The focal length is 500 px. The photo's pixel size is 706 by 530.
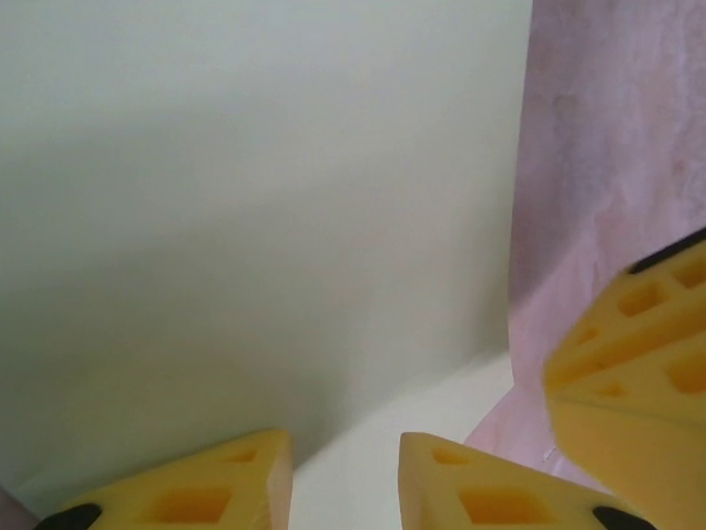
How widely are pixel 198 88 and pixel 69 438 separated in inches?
2.26

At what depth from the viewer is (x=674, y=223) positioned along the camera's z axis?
25.2 cm

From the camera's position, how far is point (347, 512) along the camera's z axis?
110 millimetres

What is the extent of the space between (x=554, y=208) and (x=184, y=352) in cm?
13.1

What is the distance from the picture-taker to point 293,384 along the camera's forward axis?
9.8 cm

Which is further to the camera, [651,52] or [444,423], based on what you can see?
[651,52]

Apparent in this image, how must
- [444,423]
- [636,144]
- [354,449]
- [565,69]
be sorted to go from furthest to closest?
[636,144]
[565,69]
[444,423]
[354,449]

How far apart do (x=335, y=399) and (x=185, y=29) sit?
0.244 ft

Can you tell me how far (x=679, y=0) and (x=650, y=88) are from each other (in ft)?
0.187

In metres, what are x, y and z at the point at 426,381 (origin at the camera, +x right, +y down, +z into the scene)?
(0.018, 0.029, 0.126)

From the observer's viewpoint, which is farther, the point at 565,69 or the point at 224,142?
the point at 565,69

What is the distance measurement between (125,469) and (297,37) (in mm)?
81

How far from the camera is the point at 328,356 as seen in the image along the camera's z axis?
0.103 m

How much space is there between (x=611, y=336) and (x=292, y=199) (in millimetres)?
63

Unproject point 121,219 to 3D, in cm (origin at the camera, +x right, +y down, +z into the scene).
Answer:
(-3.5, -0.7, 7.4)

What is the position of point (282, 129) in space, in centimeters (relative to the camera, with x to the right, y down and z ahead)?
(-1.3, -2.5, 9.3)

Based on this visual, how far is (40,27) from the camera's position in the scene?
6.7cm

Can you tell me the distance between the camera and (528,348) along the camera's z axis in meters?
0.160

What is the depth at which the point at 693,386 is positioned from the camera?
74mm

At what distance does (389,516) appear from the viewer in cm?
12.0

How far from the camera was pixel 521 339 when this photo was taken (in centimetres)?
15.7

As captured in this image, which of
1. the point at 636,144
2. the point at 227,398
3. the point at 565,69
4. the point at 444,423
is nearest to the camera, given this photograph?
the point at 227,398

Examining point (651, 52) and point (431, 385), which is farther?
point (651, 52)
